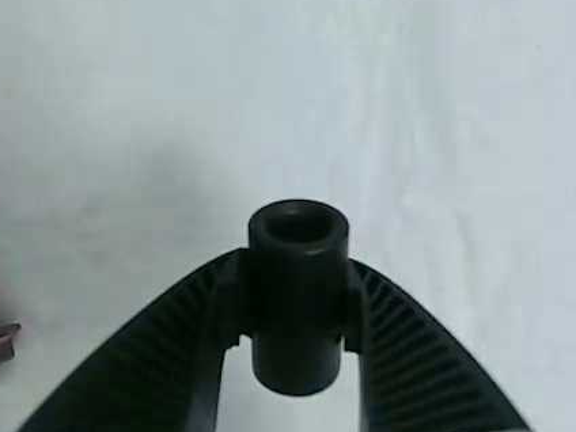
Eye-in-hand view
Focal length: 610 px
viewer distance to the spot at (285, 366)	0.132 meters
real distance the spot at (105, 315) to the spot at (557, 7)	0.161 meters
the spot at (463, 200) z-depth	0.177 meters
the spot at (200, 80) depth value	0.182 meters
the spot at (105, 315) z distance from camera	0.182 meters
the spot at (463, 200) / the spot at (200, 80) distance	0.086 meters
